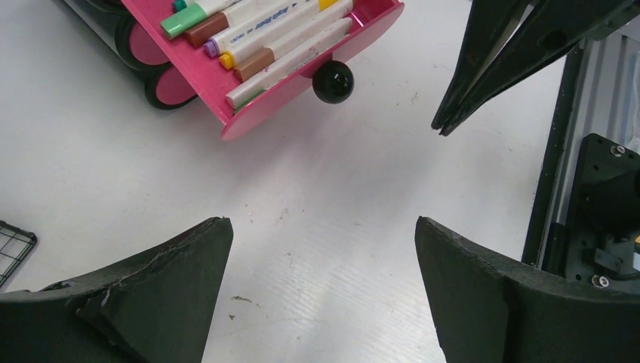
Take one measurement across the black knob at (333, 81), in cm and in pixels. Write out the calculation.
True size: about 3.0 cm
Edge pixels: (318, 97), (348, 68)
Apparent size = sqrt((348 - 318)^2 + (97 - 68)^2) = 42 px
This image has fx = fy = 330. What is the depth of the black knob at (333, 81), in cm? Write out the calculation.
Depth = focal length * true size / apparent size = 330 * 3.0 / 42 = 23.6 cm
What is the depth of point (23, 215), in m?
0.283
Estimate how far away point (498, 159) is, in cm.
37.9
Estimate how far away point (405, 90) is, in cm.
39.7
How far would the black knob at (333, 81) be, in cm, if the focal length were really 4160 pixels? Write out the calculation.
Depth = focal length * true size / apparent size = 4160 * 3.0 / 42 = 297.1 cm
